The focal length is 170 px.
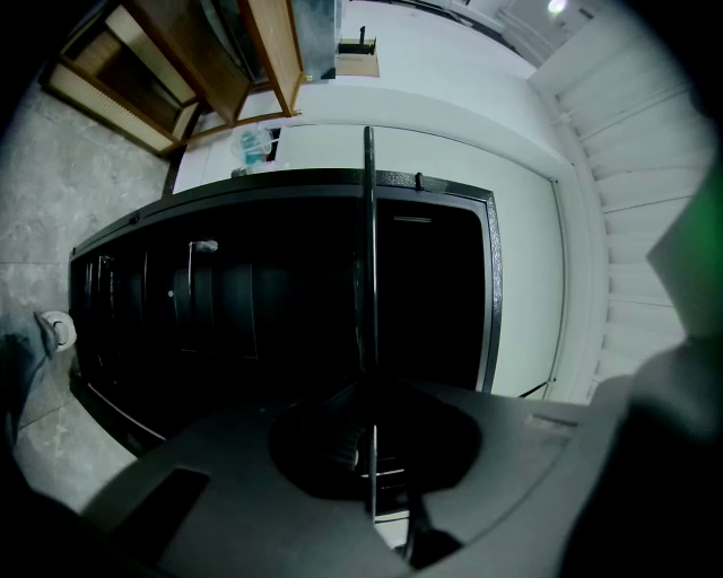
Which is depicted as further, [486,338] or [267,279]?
[267,279]

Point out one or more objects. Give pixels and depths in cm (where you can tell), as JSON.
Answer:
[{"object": "thin shelf", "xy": [369, 225]}, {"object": "dark fridge", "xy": [249, 295], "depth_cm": 41.6}]

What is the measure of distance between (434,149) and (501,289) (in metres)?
0.99

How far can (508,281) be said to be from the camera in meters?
0.81

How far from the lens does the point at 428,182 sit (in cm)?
16.5

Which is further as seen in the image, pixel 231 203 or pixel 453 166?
pixel 453 166

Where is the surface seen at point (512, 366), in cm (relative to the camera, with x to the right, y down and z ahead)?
(94.8, 50.7, 82.4)

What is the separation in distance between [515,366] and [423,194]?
1.29m

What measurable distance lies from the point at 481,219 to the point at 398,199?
0.11m

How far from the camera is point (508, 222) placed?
0.81 metres

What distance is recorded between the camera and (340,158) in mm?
706

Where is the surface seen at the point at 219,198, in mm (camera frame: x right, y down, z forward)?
(-161, -100, 144)

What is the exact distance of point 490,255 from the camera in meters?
0.18

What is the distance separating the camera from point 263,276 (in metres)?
0.42

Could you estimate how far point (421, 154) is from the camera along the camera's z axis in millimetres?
749

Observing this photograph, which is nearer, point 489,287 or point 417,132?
point 489,287

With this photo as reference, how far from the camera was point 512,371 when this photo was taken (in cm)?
82.6

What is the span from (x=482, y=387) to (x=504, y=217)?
108.3 cm
